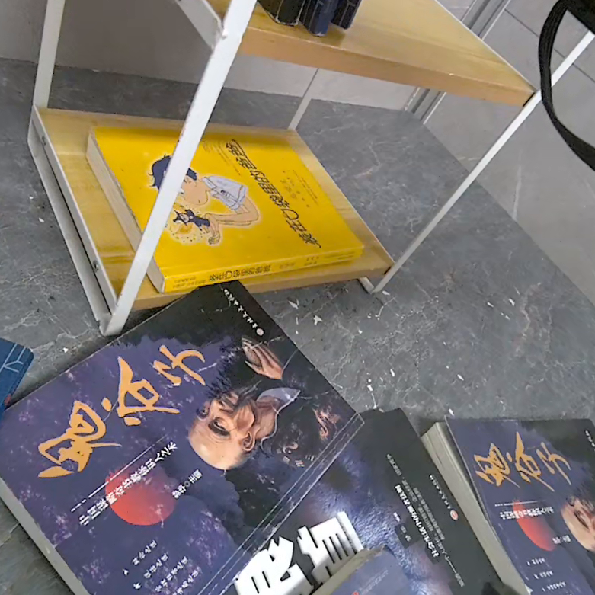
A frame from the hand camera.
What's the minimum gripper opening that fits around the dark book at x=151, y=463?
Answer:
14.4 cm
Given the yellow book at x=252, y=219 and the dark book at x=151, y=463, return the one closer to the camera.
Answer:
The dark book
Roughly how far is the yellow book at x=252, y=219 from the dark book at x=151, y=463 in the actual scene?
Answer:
21.6 cm
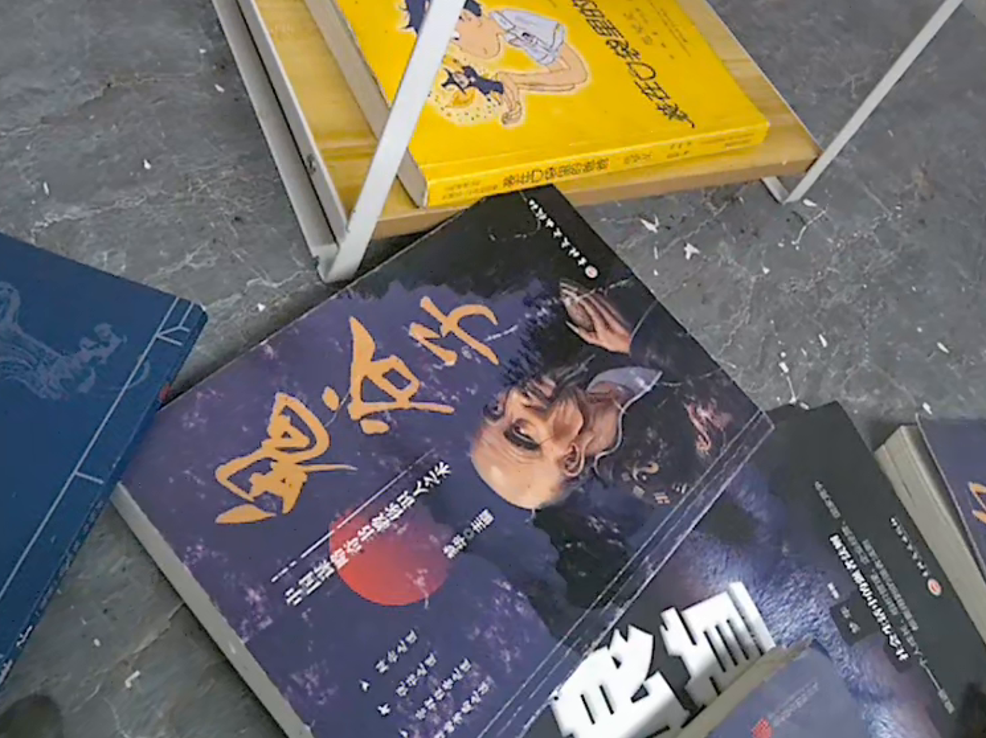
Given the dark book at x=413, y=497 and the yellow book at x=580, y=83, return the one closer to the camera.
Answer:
The dark book
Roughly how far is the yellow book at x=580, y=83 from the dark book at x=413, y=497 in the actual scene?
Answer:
21.2 cm
